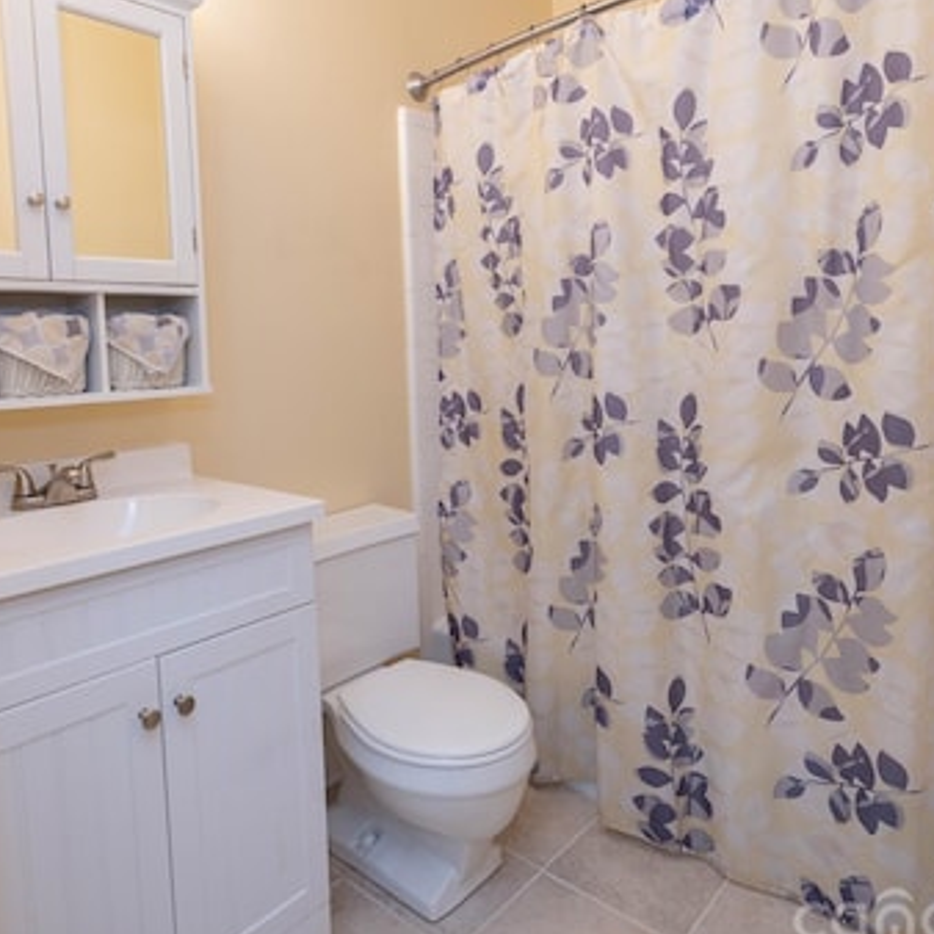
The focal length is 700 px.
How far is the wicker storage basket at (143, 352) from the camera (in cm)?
142.5
